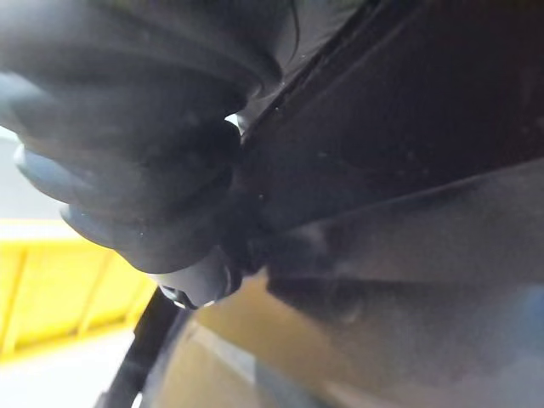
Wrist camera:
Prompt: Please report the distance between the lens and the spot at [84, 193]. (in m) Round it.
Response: About 0.06 m

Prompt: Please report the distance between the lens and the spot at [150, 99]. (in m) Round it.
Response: About 0.07 m

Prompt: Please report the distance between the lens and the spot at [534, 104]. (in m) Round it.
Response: About 0.06 m

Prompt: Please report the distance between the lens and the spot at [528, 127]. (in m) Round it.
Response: About 0.07 m

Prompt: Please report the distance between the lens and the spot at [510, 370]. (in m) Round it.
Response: About 0.10 m

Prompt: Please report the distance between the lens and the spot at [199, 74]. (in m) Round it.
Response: About 0.07 m

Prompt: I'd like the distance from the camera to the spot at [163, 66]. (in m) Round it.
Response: About 0.07 m

